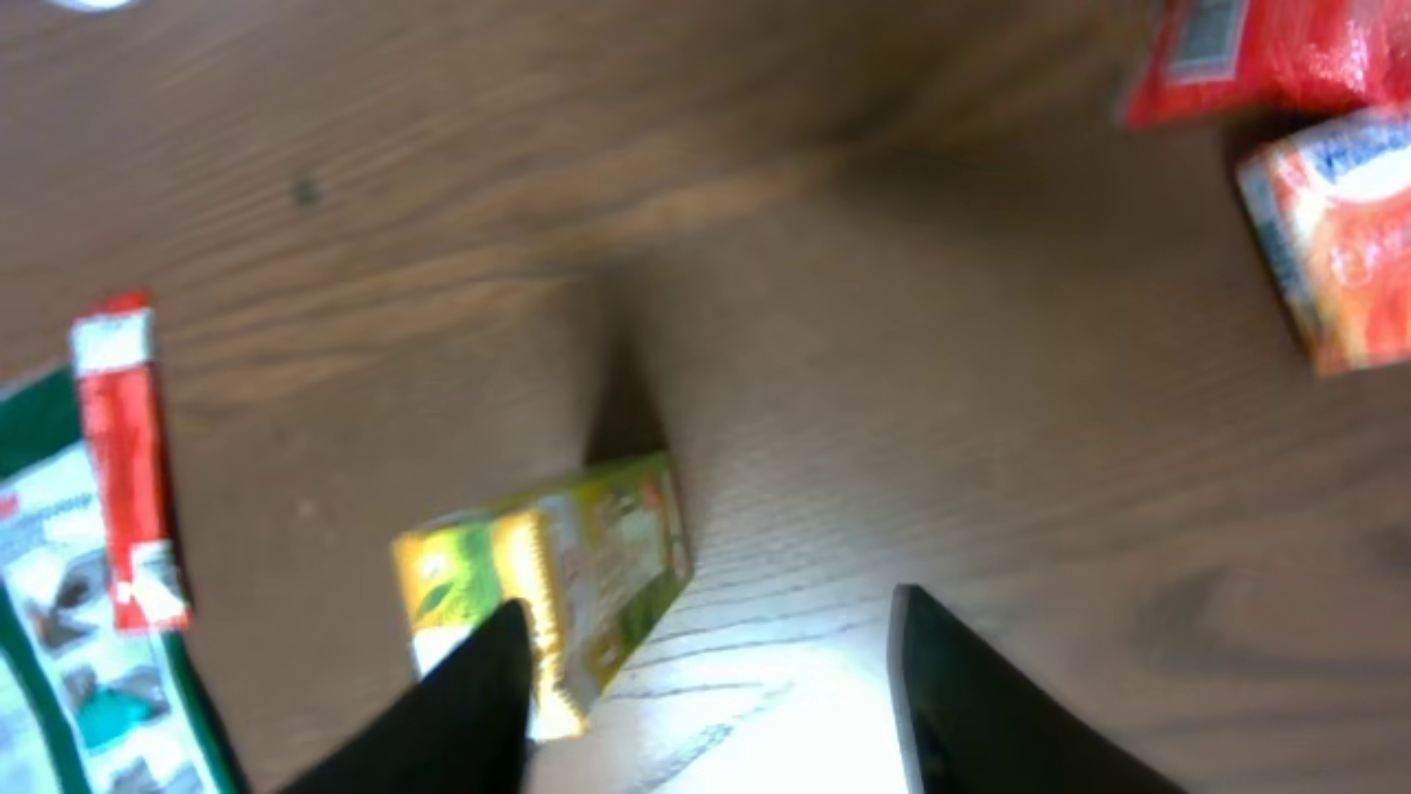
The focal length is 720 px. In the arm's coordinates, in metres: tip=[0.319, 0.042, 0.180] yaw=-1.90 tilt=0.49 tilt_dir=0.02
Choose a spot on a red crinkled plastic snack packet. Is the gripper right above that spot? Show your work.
Red crinkled plastic snack packet: at (1310, 56)
Going straight down, the gripper lands at: (787, 497)
Error right in the picture ≈ 0.162 m
Error up in the picture ≈ 0.144 m
Picture right, in the arm's axes = (cos(yaw), sin(yaw)) = (cos(-1.90), sin(-1.90)) = (-0.323, -0.946)
Picture up, in the arm's axes = (-sin(yaw), cos(yaw)) = (0.946, -0.323)
Move = error right · picture right + error up · picture up = 0.162 · (-0.323, -0.946) + 0.144 · (0.946, -0.323) = (0.084, -0.200) m
Target = tip + move = (0.319, 0.042) + (0.084, -0.200) = (0.403, -0.158) m
Distance to move = √(0.084² + (-0.200)²) = 0.217 m
Lined up (within 0.02 m)? 0.217 ≥ 0.02, so no
